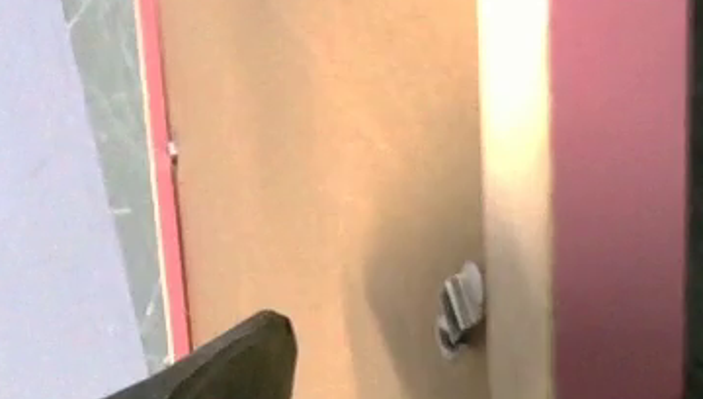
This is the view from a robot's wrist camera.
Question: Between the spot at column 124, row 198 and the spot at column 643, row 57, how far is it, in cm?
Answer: Straight line: 55.6 centimeters.

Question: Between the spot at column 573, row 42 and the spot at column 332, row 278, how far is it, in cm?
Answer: Straight line: 12.6 centimeters.

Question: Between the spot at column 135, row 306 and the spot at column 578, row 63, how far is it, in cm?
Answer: Straight line: 58.0 centimeters.

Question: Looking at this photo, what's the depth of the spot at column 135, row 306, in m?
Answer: Looks like 0.635 meters.

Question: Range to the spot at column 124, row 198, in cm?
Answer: Maybe 61.5 centimeters.

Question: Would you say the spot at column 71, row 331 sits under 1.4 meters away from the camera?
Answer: yes

